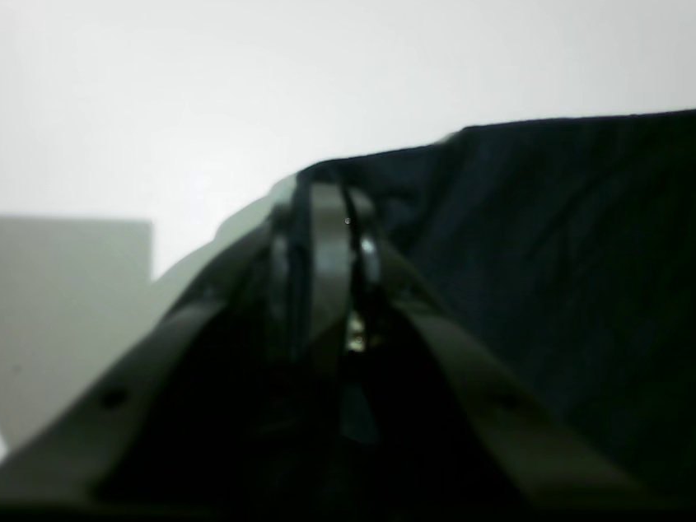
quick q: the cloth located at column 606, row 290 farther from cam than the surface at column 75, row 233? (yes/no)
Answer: yes
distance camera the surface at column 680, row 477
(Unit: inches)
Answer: around 6.9 inches
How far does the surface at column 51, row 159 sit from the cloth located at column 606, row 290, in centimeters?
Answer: around 17.8 centimeters
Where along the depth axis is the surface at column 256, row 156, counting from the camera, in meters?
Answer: around 0.124 meters
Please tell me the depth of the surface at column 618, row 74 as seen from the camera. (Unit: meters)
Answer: around 0.162 meters
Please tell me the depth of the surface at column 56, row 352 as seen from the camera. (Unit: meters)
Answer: around 0.112 meters
